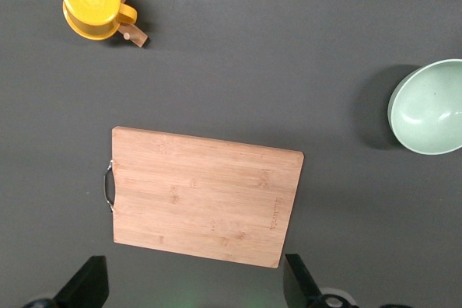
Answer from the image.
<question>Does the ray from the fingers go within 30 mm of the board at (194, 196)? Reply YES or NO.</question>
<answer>NO</answer>
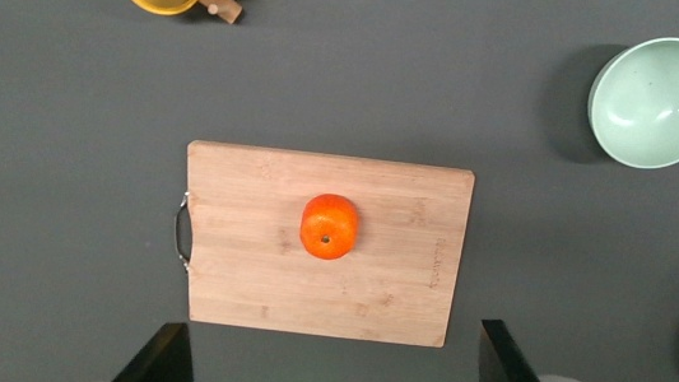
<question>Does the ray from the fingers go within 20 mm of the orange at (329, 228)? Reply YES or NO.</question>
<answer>NO</answer>
